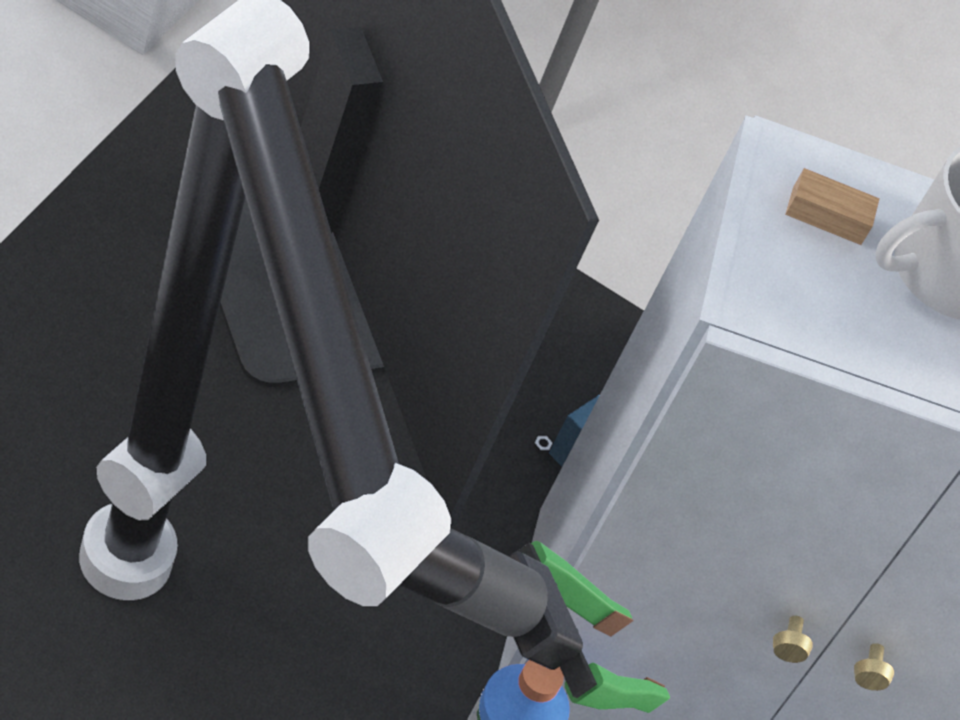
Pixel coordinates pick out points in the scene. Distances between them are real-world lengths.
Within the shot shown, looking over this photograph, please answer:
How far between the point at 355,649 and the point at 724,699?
29.0 cm

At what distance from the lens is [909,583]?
1670 millimetres

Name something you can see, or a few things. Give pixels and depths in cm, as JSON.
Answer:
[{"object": "block", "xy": [832, 206], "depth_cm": 159.0}, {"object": "monitor", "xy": [428, 216], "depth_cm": 184.1}]

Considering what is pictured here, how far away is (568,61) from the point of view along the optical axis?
9.920 feet

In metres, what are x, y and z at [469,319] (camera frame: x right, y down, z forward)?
(-0.008, -0.029, 1.797)

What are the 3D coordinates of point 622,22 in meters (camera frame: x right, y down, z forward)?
(0.188, -0.446, 3.298)

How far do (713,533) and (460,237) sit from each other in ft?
0.95

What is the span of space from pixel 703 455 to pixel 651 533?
0.331 ft

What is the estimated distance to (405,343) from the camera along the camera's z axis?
1919 millimetres

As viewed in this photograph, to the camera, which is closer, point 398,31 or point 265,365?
point 398,31

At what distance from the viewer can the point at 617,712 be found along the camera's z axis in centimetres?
188.0

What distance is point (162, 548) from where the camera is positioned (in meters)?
1.89

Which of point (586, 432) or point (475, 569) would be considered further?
point (586, 432)

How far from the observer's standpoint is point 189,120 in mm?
2180

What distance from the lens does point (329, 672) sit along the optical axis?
74.96 inches

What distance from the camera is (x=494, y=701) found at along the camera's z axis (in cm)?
180.0

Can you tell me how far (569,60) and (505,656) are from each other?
4.094ft

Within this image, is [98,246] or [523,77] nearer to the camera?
[523,77]
